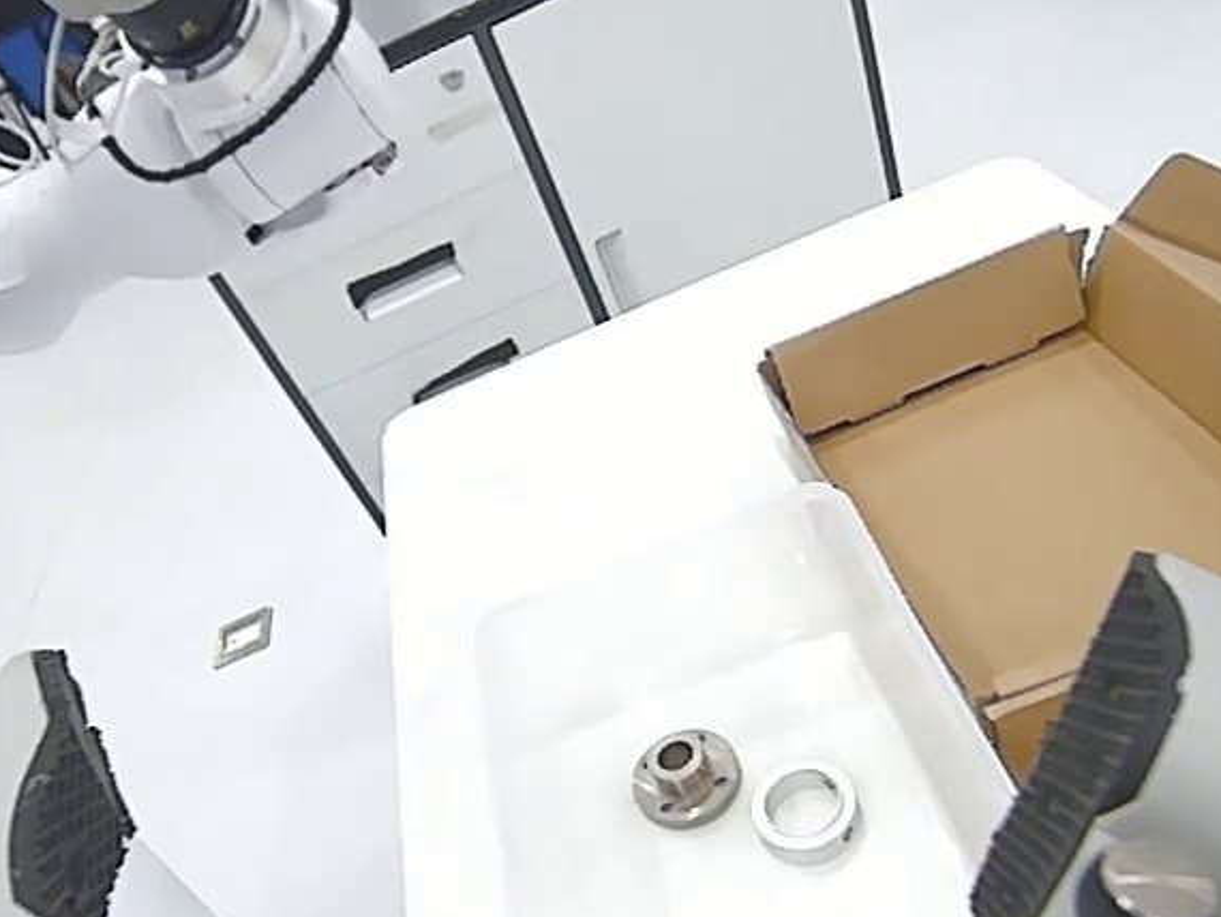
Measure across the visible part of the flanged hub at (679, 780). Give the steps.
Real size: about 5.4 cm
Edges: (635, 791), (739, 767)
Size in the image = sqrt((739 - 635)^2 + (791 - 767)^2) = 107 px
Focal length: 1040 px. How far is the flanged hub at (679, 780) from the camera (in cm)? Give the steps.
Depth = focal length * real size / size in the image = 1040 * 5.4 / 107 = 52.5 cm
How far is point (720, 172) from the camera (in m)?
1.11
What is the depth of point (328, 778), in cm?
159.6
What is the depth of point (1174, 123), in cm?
206.6
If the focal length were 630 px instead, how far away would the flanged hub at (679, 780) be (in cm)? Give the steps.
Depth = focal length * real size / size in the image = 630 * 5.4 / 107 = 31.8 cm
